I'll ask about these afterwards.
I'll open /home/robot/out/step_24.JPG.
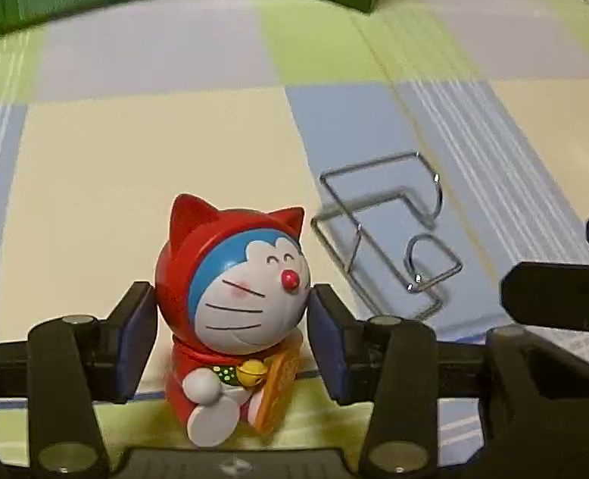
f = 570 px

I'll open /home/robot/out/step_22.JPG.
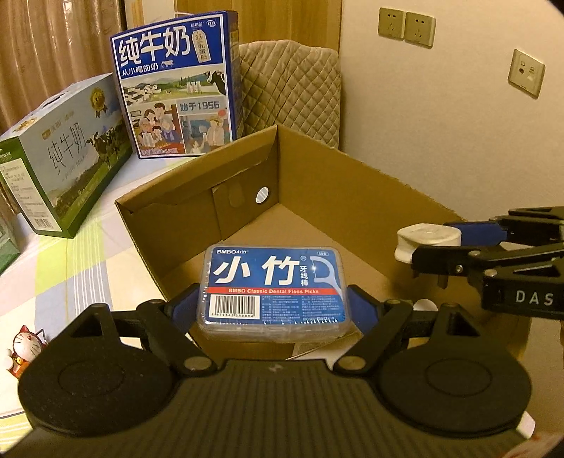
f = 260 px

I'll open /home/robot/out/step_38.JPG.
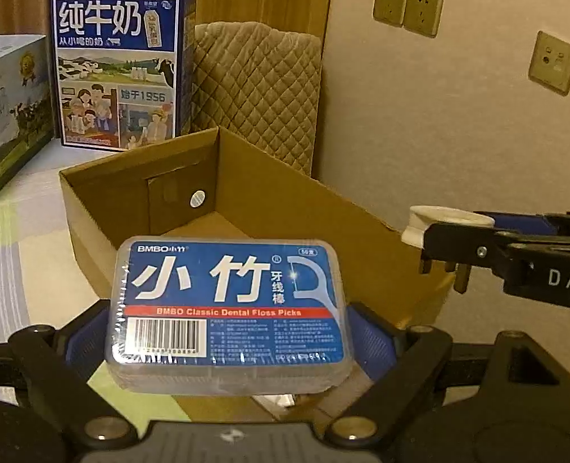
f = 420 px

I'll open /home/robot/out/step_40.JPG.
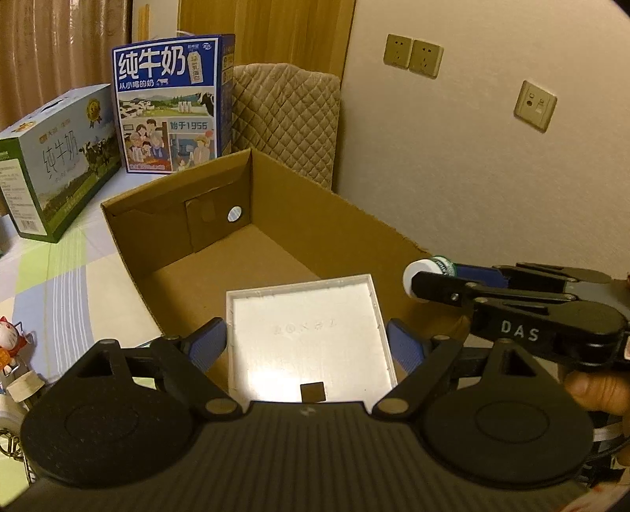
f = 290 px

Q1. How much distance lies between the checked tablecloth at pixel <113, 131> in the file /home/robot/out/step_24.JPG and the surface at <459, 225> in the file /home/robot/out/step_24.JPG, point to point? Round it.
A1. Estimated: 18cm.

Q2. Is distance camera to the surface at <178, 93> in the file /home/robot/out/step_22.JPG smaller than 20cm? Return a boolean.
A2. false

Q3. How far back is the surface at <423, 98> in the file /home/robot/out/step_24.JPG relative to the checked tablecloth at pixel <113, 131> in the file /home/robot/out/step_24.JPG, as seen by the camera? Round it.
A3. Roughly 6cm farther from the camera.

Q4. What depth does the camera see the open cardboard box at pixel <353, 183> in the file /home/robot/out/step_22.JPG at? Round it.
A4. 27cm or so.

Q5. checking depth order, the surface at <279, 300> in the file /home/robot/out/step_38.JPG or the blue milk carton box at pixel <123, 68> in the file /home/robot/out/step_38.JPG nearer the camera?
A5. Pretty sure it's the surface at <279, 300> in the file /home/robot/out/step_38.JPG.

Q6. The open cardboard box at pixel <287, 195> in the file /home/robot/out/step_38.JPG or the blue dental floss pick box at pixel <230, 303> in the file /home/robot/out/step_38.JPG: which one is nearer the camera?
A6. That would be the blue dental floss pick box.

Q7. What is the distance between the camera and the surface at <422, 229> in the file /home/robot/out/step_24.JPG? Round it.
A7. Somewhere near 27cm.

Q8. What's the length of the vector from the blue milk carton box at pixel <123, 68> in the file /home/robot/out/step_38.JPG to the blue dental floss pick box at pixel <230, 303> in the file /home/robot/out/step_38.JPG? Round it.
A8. Approximately 59cm.

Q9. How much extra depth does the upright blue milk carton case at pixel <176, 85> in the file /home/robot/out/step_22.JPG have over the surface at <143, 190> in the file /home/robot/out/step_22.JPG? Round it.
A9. That's about 17cm.

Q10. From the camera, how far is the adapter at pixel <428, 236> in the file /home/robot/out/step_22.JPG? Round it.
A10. The camera is 16cm from the adapter at pixel <428, 236> in the file /home/robot/out/step_22.JPG.

